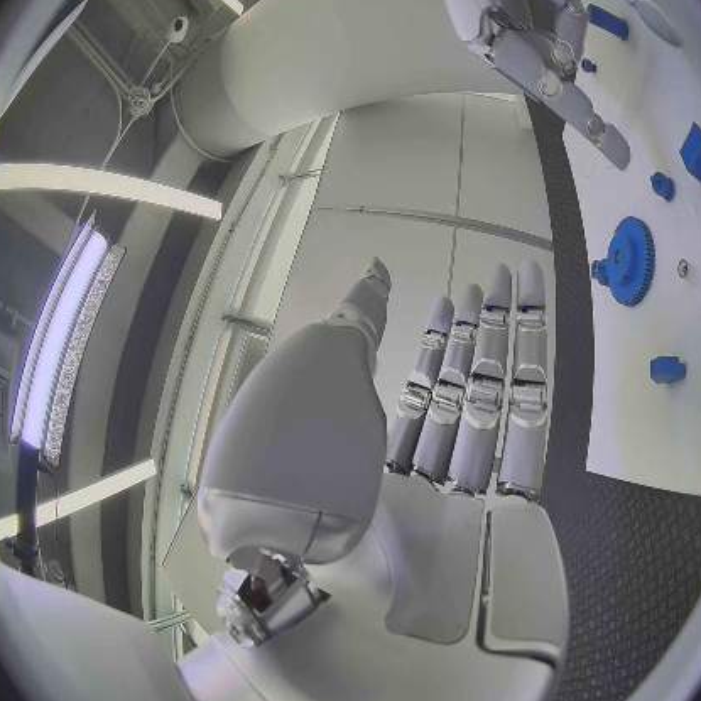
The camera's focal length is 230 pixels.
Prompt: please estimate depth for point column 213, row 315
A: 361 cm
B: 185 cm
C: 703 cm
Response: B

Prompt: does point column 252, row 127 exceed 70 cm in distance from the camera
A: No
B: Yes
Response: B

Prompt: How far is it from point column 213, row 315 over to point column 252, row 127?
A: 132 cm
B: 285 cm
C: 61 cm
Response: A

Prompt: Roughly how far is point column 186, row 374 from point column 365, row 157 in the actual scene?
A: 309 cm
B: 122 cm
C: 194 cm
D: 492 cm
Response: C

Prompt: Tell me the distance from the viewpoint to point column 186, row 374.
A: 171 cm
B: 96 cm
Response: A

